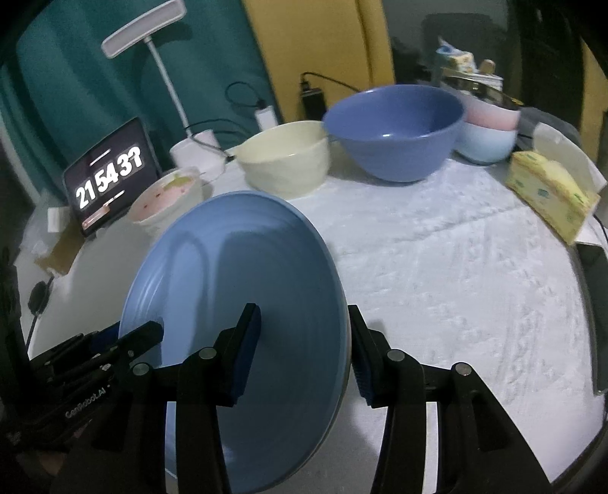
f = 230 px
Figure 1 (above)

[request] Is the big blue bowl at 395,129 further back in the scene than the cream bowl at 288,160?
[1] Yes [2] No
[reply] 1
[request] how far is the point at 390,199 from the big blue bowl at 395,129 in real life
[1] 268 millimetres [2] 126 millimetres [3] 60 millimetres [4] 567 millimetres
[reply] 2
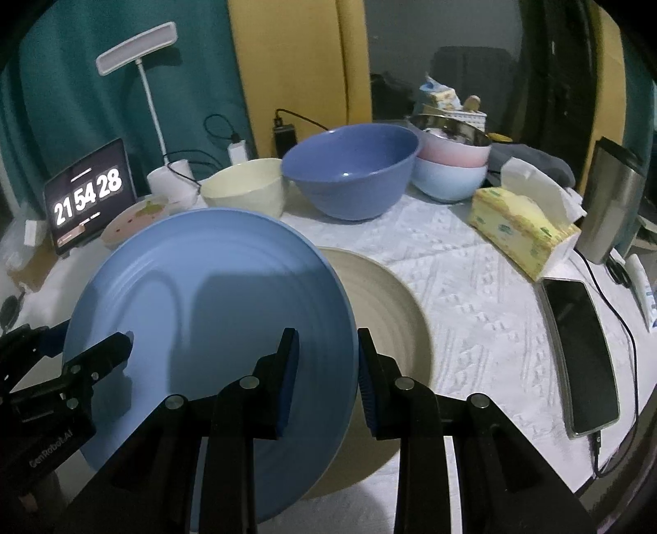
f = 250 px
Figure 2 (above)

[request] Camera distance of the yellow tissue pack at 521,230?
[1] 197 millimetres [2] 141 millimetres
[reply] 1
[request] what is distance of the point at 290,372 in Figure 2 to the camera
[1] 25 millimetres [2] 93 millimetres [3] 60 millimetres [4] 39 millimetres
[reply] 2
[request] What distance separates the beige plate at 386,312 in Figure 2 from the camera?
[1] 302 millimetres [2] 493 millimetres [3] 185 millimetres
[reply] 3
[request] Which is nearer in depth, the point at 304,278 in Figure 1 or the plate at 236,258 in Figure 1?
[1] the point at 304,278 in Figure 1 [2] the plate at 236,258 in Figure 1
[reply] 1
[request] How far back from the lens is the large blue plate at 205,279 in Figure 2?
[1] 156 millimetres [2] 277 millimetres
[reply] 1
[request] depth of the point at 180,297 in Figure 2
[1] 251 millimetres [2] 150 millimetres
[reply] 2
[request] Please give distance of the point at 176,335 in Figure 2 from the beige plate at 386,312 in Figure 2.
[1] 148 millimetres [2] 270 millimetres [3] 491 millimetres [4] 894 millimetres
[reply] 1
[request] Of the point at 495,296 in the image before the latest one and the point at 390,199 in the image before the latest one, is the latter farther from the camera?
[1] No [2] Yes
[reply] 2
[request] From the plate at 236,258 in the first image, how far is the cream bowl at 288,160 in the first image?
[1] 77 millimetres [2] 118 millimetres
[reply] 2
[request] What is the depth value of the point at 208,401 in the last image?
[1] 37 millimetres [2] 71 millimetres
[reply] 2
